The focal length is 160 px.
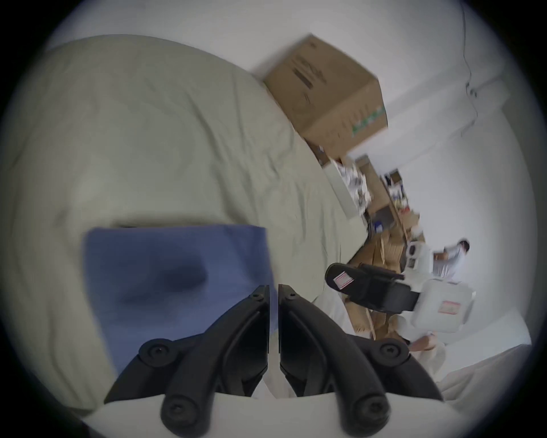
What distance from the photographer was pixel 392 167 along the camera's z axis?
7.845 feet

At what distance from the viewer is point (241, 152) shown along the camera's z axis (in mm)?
336

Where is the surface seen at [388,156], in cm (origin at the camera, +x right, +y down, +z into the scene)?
(200.4, -111.1, 222.8)

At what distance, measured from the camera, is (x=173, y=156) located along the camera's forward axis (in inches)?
8.33

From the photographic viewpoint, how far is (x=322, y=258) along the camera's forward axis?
39.3cm

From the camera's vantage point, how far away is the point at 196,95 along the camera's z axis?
0.304 meters

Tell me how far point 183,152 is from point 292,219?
10.36 inches

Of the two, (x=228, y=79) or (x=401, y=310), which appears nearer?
(x=401, y=310)

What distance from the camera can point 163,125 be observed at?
0.696ft

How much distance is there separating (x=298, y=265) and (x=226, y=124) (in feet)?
1.192

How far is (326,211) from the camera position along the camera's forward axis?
54.4 centimetres

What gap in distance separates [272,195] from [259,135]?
216 mm

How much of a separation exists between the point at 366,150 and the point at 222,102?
2629 millimetres

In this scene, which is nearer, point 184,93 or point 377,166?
point 184,93

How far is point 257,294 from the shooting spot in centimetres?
8.3

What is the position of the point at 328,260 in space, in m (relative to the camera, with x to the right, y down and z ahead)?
(0.147, 0.109, 0.413)

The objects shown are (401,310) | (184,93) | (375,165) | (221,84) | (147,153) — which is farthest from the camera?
(375,165)

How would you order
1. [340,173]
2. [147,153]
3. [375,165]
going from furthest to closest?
[375,165]
[340,173]
[147,153]

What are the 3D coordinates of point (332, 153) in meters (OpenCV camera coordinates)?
(0.405, -0.456, 1.006)

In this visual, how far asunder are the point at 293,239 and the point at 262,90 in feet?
2.777

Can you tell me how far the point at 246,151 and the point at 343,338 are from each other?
1.234ft

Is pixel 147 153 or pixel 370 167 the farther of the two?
pixel 370 167

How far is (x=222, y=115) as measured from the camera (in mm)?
343
